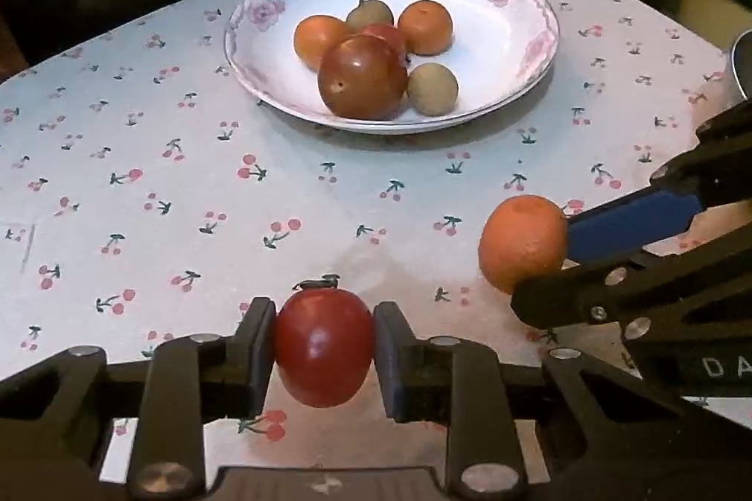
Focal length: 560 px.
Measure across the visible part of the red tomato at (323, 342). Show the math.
Real span ≈ 3.5 cm
Edges: (323, 282), (323, 406)
Span in pixels = 406 - 282 = 124 px
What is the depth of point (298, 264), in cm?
23.1
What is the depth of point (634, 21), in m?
0.320
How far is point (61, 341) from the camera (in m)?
0.211
